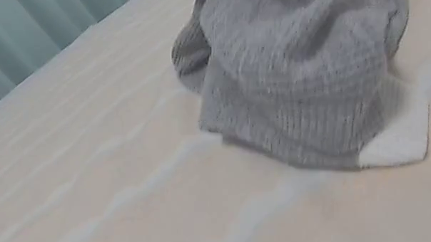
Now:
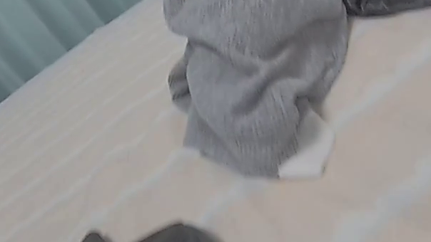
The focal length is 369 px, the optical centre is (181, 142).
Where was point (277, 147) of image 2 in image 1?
[360, 111]
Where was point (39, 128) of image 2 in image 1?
[24, 130]
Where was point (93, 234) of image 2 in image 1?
out of view
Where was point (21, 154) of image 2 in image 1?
[2, 160]
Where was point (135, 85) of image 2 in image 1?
[131, 71]
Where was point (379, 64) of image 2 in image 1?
out of view
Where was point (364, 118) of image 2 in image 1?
out of view
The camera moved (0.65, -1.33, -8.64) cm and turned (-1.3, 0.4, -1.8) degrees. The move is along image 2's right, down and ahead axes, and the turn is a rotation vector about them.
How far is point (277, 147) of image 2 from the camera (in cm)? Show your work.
In image 1: (360, 111)
Lens distortion: too large to triangulate
Depth by eye ≈ 20.7 cm
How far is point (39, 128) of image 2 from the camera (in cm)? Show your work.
In image 1: (24, 130)
Lens distortion: too large to triangulate
Depth by eye ≈ 60.7 cm
